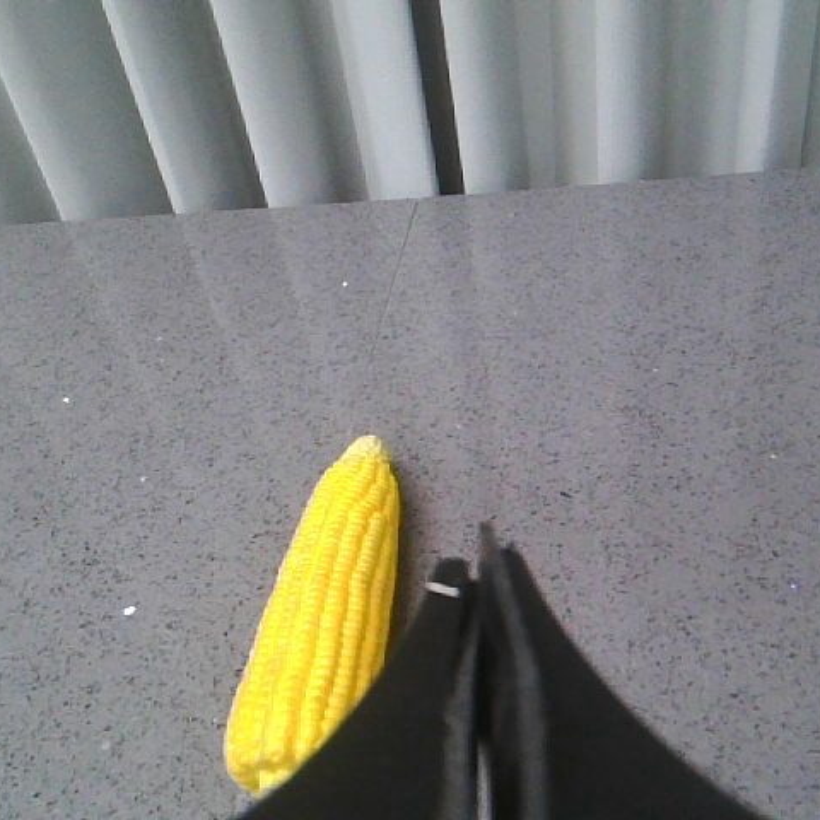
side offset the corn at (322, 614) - 2.3 in to the left
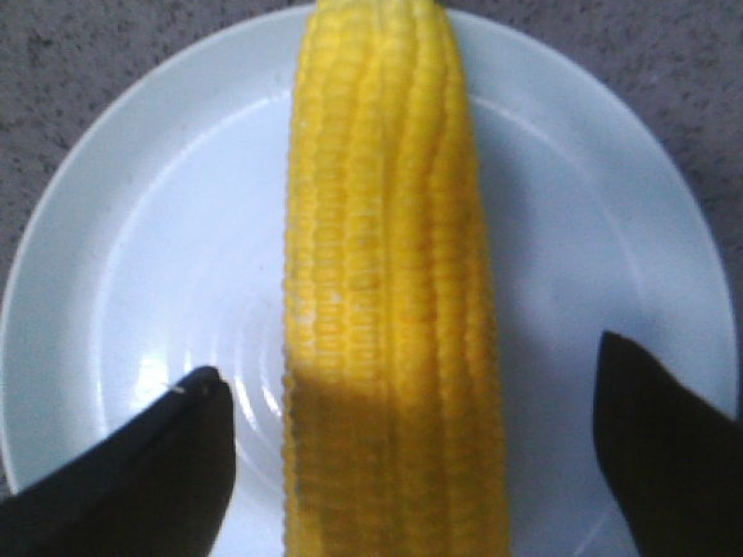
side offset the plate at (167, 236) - 2.8 in to the left
